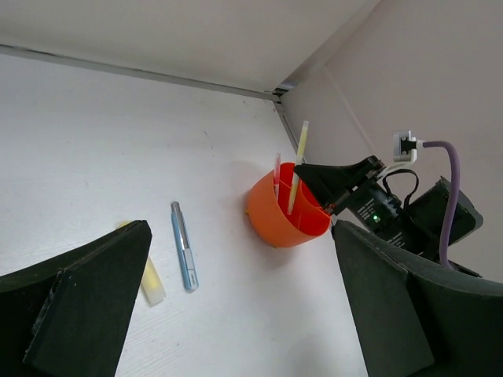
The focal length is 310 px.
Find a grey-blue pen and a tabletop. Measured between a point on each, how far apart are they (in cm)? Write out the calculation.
Grey-blue pen: at (184, 247), depth ≈ 46.9 cm
Tabletop: at (78, 140), depth ≈ 44.5 cm
Offset in the image plane ≈ 21.8 cm
Depth offset = 46.9 - 44.5 = 2.4 cm
Straight-line distance = √(offset in the image plane² + depth offset²) = √(21.8² + 2.4²) = 21.9 cm
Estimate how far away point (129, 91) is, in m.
0.541
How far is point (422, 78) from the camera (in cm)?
64.0
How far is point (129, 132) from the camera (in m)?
0.505
